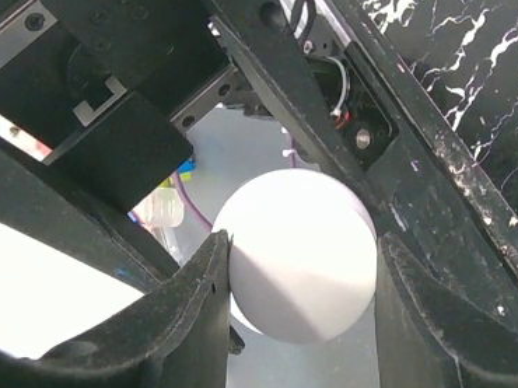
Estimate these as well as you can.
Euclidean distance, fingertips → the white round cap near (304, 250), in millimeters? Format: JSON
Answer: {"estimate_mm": 11}
